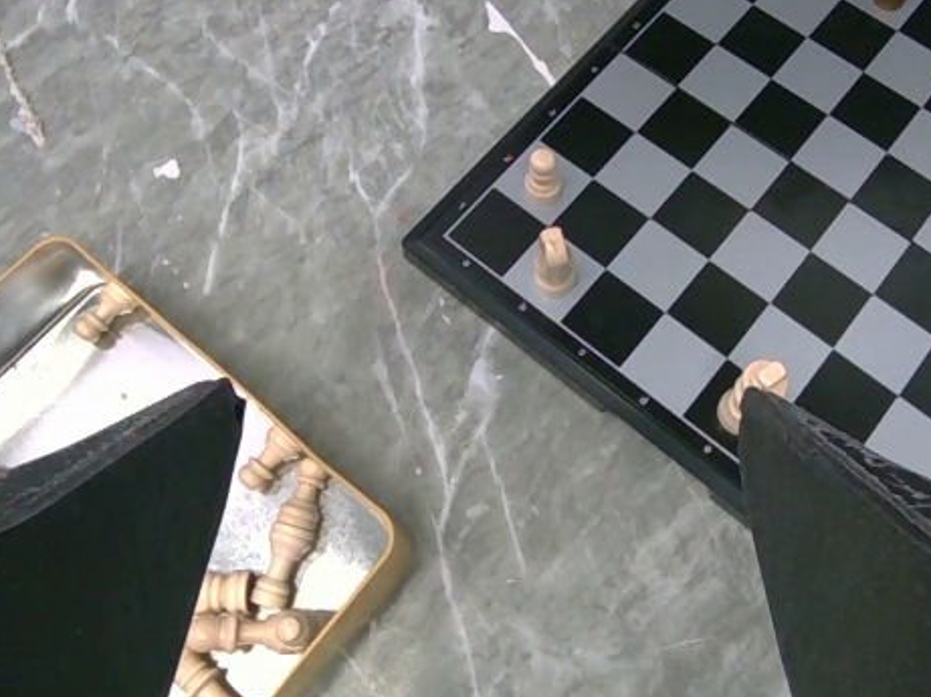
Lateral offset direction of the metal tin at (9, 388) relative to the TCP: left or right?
Left.
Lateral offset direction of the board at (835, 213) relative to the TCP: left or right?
Right.
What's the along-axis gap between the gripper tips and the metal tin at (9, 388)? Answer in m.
About 0.122 metres.
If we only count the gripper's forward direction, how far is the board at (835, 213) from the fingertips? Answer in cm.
About 19.5 centimetres.
